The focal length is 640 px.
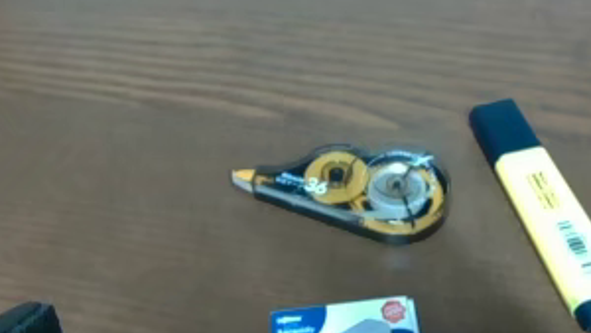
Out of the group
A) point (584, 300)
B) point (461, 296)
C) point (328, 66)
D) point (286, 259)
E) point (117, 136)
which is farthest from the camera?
point (328, 66)

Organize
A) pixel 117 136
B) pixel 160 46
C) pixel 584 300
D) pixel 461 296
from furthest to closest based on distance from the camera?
pixel 160 46 > pixel 117 136 > pixel 461 296 > pixel 584 300

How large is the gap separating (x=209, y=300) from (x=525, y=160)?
14.7cm

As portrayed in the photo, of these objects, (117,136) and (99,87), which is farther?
(99,87)

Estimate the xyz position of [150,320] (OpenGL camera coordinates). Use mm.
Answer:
(-56, -60, -262)

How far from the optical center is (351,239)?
0.908 feet

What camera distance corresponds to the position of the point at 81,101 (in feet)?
1.170

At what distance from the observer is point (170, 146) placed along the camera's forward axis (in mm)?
326

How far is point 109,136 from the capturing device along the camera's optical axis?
33.5 centimetres

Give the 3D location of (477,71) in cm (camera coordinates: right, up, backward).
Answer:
(10.0, 5.2, -34.3)

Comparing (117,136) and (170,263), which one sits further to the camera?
(117,136)

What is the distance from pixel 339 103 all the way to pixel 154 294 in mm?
134

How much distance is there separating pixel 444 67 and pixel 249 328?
7.04 inches

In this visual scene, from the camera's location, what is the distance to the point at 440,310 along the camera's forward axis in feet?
0.821

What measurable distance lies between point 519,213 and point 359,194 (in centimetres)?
6.8

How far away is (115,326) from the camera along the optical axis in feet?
0.859

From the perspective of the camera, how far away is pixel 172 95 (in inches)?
13.86

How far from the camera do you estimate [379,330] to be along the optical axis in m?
0.232

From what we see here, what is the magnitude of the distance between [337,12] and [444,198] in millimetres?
162

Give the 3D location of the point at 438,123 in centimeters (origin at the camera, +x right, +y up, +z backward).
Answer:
(7.2, 2.2, -31.8)

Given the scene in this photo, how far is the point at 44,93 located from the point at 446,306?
246 millimetres

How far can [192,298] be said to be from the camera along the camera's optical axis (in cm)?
26.6
